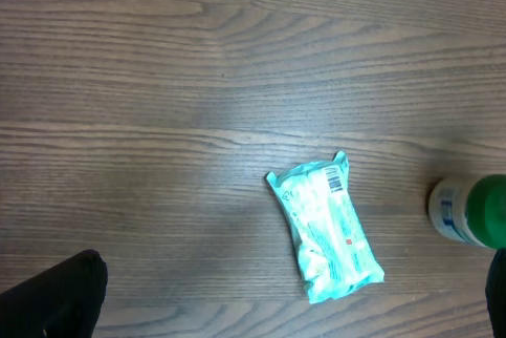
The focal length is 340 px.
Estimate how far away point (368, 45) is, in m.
0.36
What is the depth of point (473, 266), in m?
0.37
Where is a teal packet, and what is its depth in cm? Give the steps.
Position in the image: (338, 265)
Edges: (305, 164), (347, 294)
Apparent size = √((347 - 305)² + (294 - 164)²) = 137 px
Real size ≈ 12.4 cm
Distance from the camera = focal length · real size / apparent size = 340 · 12.4 / 137 = 30.8 cm
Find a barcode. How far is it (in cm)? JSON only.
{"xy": [331, 170], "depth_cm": 32.1}
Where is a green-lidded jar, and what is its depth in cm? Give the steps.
Position in the image: (489, 211)
Edges: (490, 175), (490, 247)
Apparent size = 247 - 175 = 72 px
Real size ≈ 6.0 cm
Distance from the camera = focal length · real size / apparent size = 340 · 6.0 / 72 = 28.3 cm
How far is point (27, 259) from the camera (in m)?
0.29
